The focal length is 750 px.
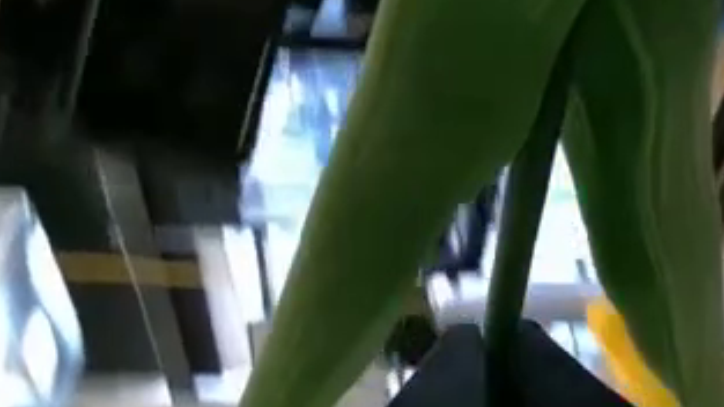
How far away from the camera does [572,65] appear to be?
0.10m

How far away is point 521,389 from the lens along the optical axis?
0.282ft

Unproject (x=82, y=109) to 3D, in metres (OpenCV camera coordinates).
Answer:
(-0.065, -0.022, 0.182)

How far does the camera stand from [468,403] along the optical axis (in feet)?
0.24

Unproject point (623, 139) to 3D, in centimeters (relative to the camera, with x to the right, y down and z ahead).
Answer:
(3.7, -0.9, 10.3)

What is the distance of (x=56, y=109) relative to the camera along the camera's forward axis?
0.18 metres

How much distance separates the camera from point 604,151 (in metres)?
0.10

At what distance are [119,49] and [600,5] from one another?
0.402ft

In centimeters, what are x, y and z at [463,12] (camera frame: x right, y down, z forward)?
(1.3, -2.4, 9.5)

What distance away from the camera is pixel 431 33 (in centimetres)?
9.5

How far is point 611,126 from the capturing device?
10.3cm

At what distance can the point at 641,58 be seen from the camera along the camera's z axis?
98 millimetres

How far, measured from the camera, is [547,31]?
0.10 m
